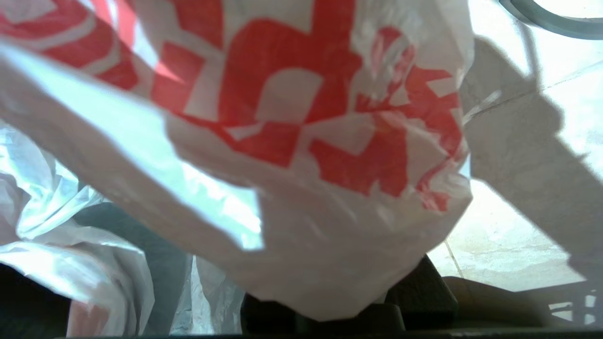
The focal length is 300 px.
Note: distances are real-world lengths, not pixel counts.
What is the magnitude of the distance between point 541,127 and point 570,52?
0.075 metres

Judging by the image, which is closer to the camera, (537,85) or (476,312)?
(537,85)

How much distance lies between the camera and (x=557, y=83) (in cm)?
28.6

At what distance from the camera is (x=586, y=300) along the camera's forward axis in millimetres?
447

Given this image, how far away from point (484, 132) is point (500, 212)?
0.123m

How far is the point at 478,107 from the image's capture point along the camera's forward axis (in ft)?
1.022

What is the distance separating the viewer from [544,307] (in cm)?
47.7

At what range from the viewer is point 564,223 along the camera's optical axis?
1.242 feet

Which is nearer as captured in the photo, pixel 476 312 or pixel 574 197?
pixel 574 197

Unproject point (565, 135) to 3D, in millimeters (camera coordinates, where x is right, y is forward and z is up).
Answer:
(276, 314, 36)

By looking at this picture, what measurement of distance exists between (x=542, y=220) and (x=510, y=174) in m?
0.091

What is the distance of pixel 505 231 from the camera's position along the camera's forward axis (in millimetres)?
400

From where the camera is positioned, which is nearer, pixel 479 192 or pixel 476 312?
pixel 479 192

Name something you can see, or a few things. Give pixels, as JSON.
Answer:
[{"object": "bag", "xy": [301, 156]}]

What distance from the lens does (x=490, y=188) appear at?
366mm

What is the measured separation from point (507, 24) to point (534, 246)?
30.6 centimetres

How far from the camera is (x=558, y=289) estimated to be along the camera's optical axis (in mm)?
447

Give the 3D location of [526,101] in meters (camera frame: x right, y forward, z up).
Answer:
(0.224, 0.300, 0.069)
